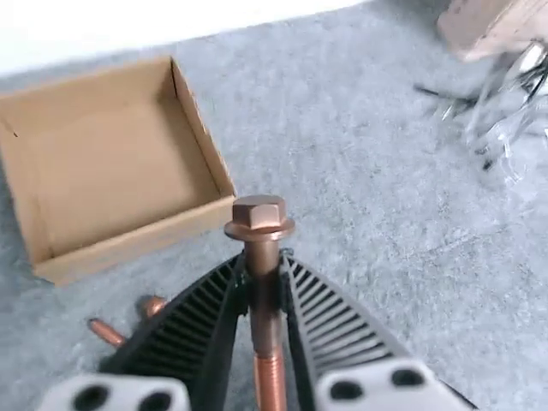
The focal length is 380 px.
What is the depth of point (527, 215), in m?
0.398
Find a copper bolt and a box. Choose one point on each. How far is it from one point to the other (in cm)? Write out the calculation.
Copper bolt: at (259, 223), depth ~ 11.4 cm
Box: at (115, 169), depth ~ 35.8 cm
Difference in the image plane ~ 14.8 cm
Depth difference = 35.8 - 11.4 = 24.4 cm
Straight-line distance = sqrt(difference in the image plane**2 + depth difference**2) = sqrt(14.8**2 + 24.4**2) = 28.5 cm
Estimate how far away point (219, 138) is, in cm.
38.7
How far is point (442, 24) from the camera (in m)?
0.483
